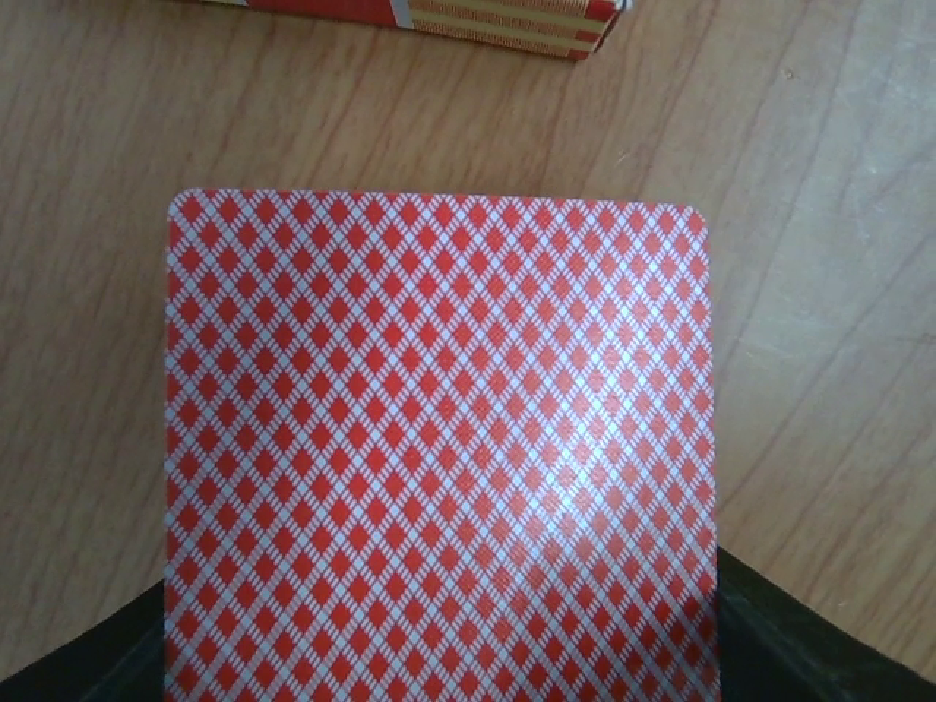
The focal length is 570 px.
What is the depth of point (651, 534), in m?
0.07
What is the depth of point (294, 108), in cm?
9.4
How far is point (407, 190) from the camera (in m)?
0.10
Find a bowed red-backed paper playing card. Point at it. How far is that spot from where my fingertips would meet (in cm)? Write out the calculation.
Where the fingertips would meet: pixel (466, 560), depth ≈ 9.5 cm
Bowed red-backed paper playing card: pixel (440, 452), depth ≈ 6.6 cm
Ahead = object depth - fingertip depth = 6.6 - 9.5 = -2.9 cm
Right of the fingertips ≈ -0.3 cm
Down from the fingertips ≈ -2.3 cm
Distance = √(ahead² + right² + down²) = √((-2.9)² + (-0.3)² + (-2.3)²) = 3.7 cm
